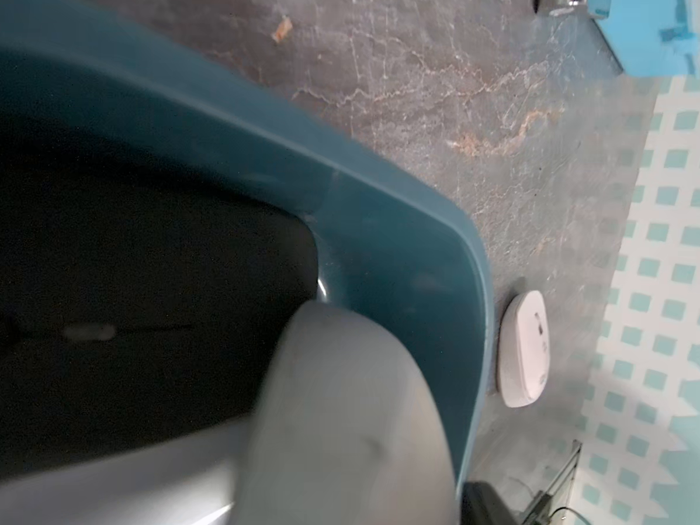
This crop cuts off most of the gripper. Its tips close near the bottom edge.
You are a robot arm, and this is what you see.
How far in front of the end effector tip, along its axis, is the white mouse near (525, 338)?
0.195 metres
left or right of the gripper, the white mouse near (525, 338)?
right
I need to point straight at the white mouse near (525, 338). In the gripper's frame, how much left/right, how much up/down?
right 0.125 metres; down 0.084 metres
